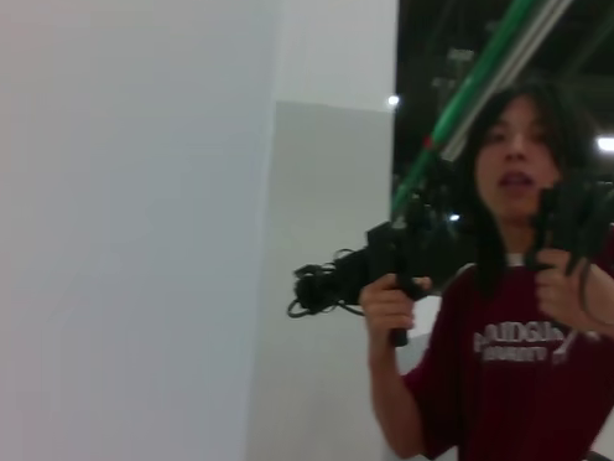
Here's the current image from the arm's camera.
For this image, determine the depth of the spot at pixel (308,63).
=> 7.0 ft
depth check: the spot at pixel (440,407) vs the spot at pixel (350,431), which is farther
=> The spot at pixel (350,431)
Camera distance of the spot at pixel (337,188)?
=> 6.7 ft
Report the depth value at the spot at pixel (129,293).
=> 2.7 ft
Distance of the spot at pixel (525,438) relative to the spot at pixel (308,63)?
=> 4.5 ft
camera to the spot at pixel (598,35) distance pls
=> 13.8 ft
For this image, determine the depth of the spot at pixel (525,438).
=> 3.4 ft
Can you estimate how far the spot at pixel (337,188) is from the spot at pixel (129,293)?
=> 4.1 ft
